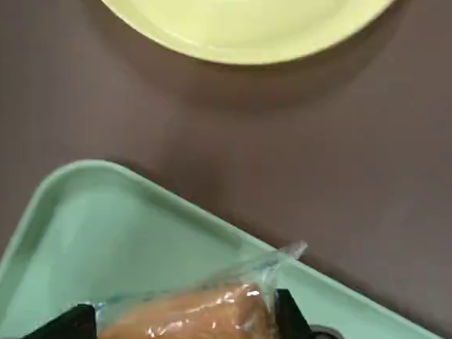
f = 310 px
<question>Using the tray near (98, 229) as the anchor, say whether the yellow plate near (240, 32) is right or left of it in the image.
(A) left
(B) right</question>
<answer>B</answer>
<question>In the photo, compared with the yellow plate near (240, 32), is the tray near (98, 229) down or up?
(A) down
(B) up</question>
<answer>A</answer>
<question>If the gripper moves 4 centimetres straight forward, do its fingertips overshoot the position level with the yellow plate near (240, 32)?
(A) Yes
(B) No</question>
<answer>A</answer>
